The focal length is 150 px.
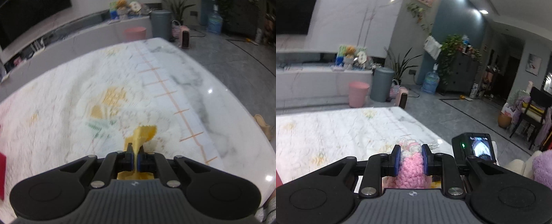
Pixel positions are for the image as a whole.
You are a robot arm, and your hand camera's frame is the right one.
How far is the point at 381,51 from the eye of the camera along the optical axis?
1938mm

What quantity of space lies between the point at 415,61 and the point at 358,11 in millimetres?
1268

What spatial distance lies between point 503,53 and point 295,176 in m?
6.231

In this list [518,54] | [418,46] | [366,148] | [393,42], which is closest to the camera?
[366,148]

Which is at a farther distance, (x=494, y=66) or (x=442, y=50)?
(x=494, y=66)

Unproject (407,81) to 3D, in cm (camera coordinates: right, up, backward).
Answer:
(-12.0, 52.6, -253.2)

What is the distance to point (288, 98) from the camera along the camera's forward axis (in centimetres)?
115.0

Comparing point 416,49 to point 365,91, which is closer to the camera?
point 365,91

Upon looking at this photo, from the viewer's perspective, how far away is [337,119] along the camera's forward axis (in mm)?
474

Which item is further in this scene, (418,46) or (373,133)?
(418,46)

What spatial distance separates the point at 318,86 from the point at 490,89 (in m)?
4.821

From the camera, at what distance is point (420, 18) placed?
6.721 ft

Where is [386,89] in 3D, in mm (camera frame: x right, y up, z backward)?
(-327, 267, -1746)

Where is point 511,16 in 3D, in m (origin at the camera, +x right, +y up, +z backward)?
(2.564, 2.517, -2.618)

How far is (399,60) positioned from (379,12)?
2.680 ft

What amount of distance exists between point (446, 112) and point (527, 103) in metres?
1.264

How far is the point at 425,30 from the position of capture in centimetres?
222.1

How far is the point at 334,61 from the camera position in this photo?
1596mm

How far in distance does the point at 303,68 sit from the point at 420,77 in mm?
1957

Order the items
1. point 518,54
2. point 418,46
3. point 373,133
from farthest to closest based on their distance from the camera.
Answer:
point 518,54 > point 418,46 > point 373,133

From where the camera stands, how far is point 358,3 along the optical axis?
1.366 meters

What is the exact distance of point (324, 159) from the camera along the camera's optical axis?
298 mm

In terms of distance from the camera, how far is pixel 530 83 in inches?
81.93
